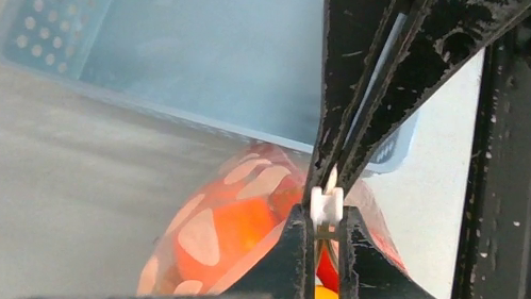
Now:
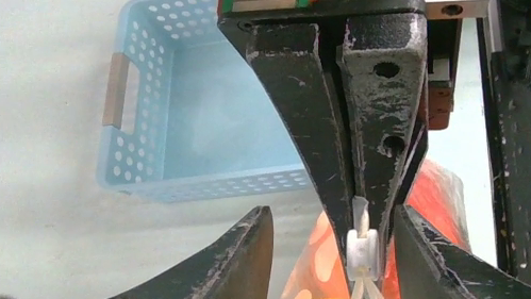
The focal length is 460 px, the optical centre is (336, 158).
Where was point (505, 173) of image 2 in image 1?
[487, 155]
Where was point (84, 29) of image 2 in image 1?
out of view
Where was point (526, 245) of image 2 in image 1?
[491, 234]
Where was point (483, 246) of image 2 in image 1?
[448, 225]
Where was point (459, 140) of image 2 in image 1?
[447, 108]
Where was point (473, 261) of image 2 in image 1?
on the gripper
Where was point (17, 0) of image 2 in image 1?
out of view
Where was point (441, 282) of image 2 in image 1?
on the gripper
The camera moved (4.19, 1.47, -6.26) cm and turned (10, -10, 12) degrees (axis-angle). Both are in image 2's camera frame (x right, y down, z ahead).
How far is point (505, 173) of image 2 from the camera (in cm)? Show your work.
In image 1: (487, 155)
Lens distortion: small
Corrected for the turn = (487, 155) rotated by (-10, 10, -12) degrees = (588, 195)
Parallax in x = 588 - 505 = 83 px
Pixels from centre = 588 - 336 = 252 px
Depth = (focal length * move right - pixels from centre * move ahead) / parallax = (460 * 4.19 - 252 * (-6.26)) / 83 = (1927.4 - (-1577.52)) / 83 = 3504.92 / 83 = 42.2 cm
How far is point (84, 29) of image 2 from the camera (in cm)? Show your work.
In image 1: out of view, so can't triangulate
Depth ~ 59.7 cm
